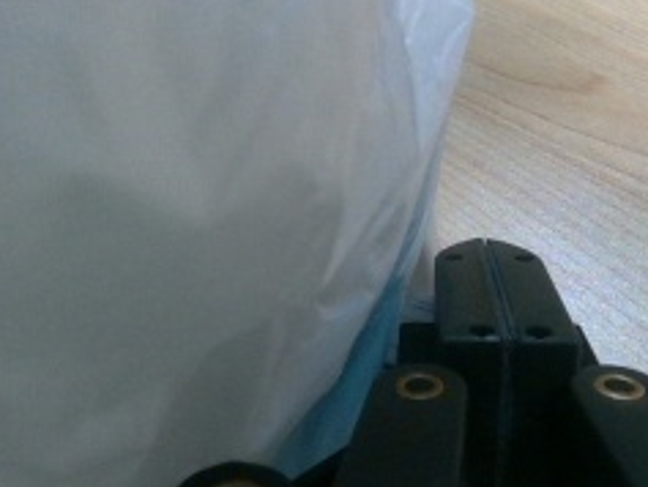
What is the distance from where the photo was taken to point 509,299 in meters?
0.083

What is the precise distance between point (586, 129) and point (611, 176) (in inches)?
0.69

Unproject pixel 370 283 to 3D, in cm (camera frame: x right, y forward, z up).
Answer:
(1.0, 11.8, -0.8)

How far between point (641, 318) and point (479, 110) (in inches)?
3.00

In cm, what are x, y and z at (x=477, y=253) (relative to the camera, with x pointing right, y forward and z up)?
(2.6, 9.9, -0.2)

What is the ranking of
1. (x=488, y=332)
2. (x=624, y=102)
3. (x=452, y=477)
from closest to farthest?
(x=452, y=477)
(x=488, y=332)
(x=624, y=102)

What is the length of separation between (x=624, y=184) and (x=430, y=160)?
0.049 metres

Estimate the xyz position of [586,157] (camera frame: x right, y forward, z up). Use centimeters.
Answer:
(6.5, 14.0, 2.2)

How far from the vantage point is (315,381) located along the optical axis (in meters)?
0.105

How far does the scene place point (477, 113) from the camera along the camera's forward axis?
0.533 feet

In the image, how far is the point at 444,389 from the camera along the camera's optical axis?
70 millimetres

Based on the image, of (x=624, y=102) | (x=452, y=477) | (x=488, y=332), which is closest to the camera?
(x=452, y=477)

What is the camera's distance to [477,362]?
7.5cm

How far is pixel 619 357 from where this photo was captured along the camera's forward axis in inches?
4.27

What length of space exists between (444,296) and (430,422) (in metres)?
0.026

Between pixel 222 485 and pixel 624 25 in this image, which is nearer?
pixel 222 485

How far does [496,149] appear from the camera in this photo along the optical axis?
152 millimetres

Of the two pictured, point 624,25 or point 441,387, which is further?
point 624,25

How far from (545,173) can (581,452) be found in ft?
0.305

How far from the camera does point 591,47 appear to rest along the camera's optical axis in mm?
162

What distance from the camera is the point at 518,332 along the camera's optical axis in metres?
0.075

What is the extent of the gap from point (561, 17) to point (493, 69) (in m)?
0.029

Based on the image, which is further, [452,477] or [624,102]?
[624,102]
